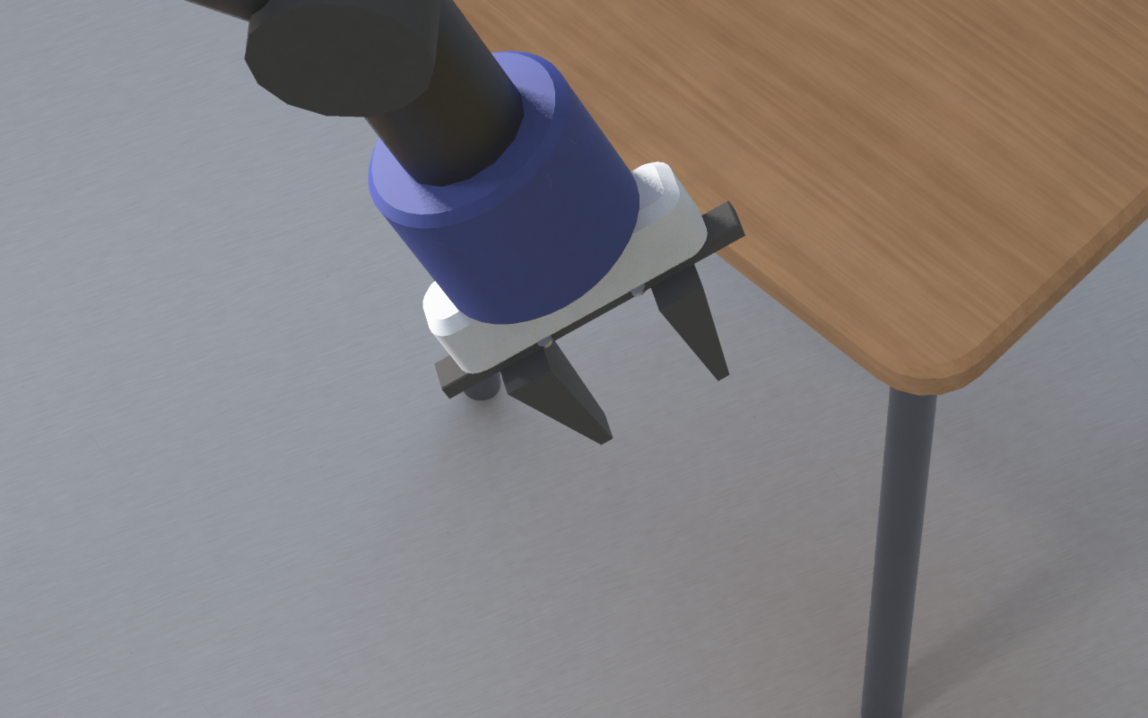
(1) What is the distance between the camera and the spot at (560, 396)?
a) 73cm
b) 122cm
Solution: b)
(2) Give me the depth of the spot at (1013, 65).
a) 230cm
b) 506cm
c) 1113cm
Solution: a)
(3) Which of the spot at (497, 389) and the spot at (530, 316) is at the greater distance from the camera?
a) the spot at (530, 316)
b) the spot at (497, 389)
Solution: b)
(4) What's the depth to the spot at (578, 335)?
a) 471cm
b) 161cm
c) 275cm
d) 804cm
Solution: c)
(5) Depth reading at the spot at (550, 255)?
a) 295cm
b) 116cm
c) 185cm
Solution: b)
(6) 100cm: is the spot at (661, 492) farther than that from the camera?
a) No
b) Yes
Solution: b)
